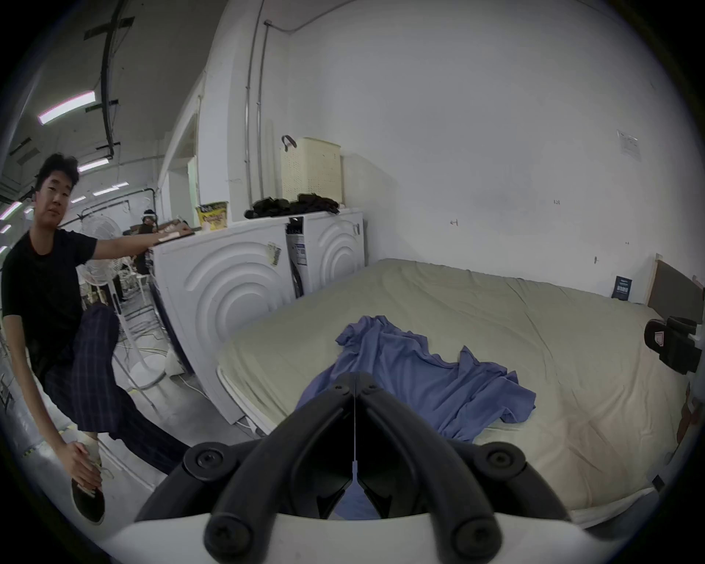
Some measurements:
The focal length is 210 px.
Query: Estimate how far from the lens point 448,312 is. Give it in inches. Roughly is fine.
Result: Approx. 26 inches.
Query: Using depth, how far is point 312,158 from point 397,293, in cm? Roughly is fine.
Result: Approx. 98 centimetres.
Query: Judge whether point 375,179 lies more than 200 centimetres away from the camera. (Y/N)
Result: N.
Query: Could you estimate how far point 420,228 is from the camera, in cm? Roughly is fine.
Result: Approx. 128 centimetres.
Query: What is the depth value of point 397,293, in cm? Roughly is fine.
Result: Approx. 83 centimetres.
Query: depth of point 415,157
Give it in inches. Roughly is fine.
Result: Approx. 45 inches.
